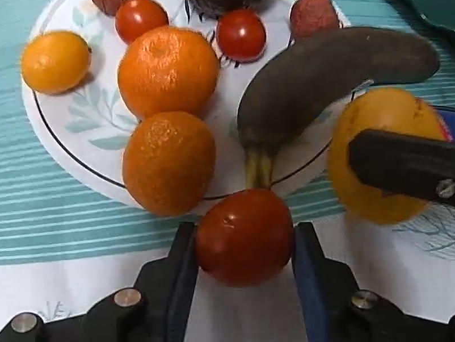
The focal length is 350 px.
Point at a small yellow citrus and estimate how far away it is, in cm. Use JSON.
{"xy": [54, 61], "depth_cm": 14.3}
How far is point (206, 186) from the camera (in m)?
0.135
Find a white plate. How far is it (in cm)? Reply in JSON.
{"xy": [84, 122], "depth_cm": 15.8}
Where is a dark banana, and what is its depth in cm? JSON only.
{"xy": [327, 78], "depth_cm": 15.6}
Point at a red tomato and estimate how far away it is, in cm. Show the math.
Position in the image: (244, 236)
Endpoints: (195, 242), (293, 233)
Apparent size = sqrt((293 - 195)^2 + (242 - 233)^2) = 98 px
True size: about 3.2 cm
Distance = focal length * true size / apparent size = 350 * 3.2 / 98 = 11.4 cm
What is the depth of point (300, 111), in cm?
15.1
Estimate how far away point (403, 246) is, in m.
0.155
